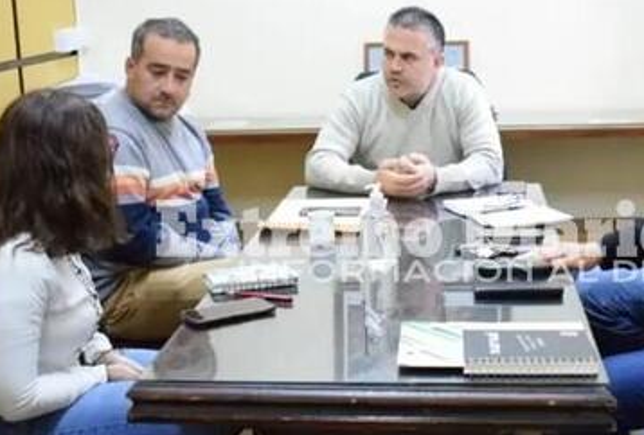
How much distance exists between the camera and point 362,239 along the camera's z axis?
7.98 ft

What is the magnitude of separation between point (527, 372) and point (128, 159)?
1.36m

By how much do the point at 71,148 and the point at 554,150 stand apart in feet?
8.88

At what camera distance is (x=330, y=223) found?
8.20 ft

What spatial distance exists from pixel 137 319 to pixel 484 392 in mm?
1216

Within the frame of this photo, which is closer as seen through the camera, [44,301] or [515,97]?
[44,301]

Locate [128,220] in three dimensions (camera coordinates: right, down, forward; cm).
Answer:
(-45, 1, 261)

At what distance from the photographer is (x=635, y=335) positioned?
2.55 metres

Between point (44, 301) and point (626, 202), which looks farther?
point (626, 202)

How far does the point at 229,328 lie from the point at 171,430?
0.25 m

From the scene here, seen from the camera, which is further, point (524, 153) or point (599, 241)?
point (524, 153)

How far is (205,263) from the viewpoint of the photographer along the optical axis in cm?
271

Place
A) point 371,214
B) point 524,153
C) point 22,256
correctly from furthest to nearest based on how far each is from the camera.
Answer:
point 524,153
point 371,214
point 22,256

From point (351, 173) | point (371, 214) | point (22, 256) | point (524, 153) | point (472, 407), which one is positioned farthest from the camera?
point (524, 153)

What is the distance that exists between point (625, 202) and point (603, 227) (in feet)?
4.58

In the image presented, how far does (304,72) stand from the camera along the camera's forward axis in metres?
4.38

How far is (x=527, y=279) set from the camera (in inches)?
85.4

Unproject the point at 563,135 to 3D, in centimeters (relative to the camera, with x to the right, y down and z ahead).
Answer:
(88, -30, 397)

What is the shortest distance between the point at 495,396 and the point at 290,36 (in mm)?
2980

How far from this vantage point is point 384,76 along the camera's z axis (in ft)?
10.7

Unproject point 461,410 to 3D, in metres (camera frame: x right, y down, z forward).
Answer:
(0.20, 0.28, 1.57)

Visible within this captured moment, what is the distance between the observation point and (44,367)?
2.00 meters

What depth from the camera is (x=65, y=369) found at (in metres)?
2.03
